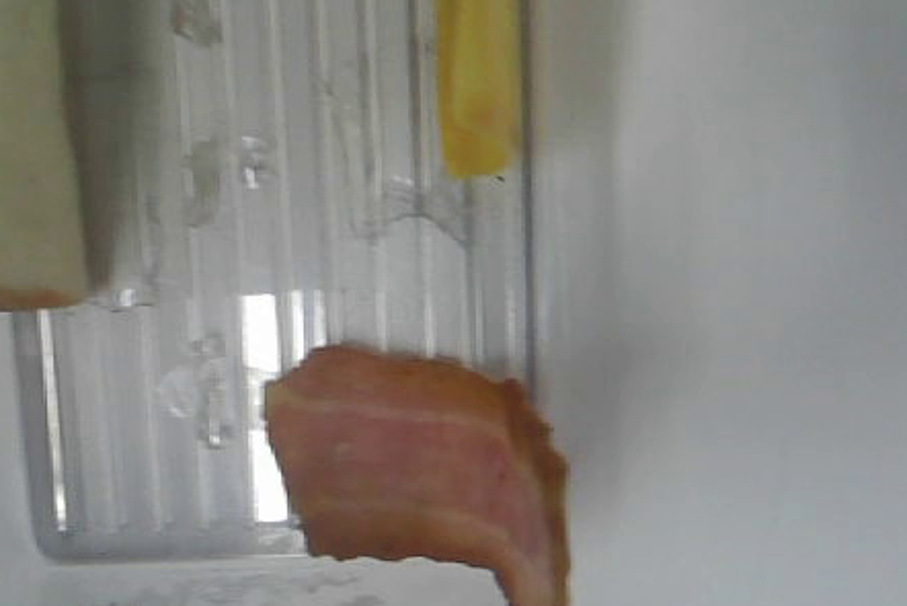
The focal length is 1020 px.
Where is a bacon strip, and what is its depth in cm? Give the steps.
Location: (409, 457)
Edges: (400, 557), (508, 380)
Size in the image = sqrt((508 - 400)^2 + (557 - 380)^2) = 207 px
True size ≈ 4.9 cm
Depth = focal length * true size / size in the image = 1020 * 4.9 / 207 = 24.1 cm
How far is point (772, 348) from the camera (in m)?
0.24
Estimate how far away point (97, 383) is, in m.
0.25
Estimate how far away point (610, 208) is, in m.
0.24
